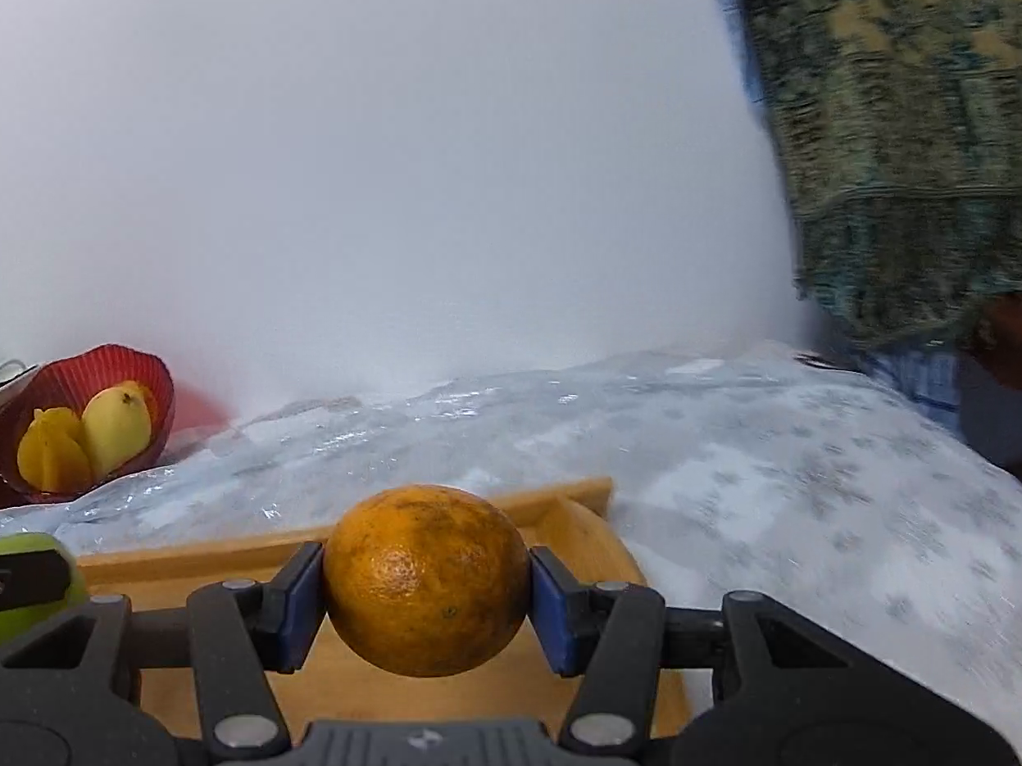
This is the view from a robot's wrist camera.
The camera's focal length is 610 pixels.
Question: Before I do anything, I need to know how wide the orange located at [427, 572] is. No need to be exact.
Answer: Roughly 4 centimeters.

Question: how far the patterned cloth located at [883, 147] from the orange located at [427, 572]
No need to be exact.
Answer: About 58 centimeters apart.

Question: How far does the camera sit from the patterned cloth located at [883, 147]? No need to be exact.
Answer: Roughly 41 centimeters from the viewpoint.

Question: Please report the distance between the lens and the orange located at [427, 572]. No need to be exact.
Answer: Approximately 12 centimeters.

